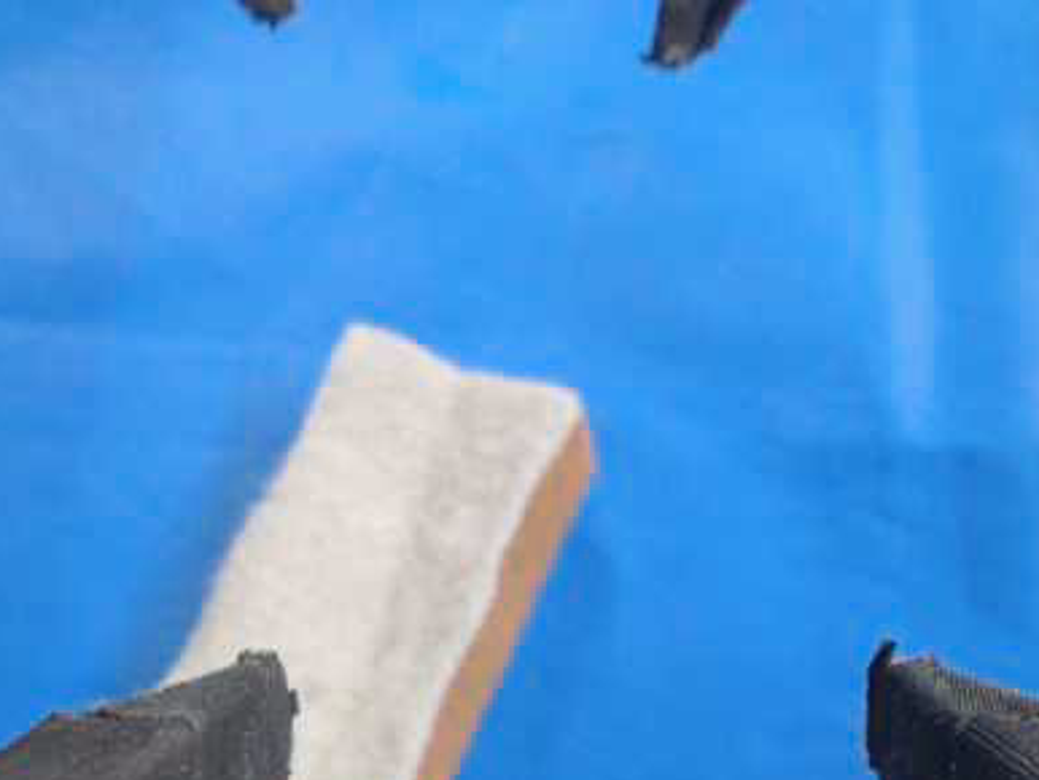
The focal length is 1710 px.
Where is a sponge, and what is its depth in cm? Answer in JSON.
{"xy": [405, 576], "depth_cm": 33.4}
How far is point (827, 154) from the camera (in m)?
0.42
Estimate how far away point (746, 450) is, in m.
0.38
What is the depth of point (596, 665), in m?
0.36
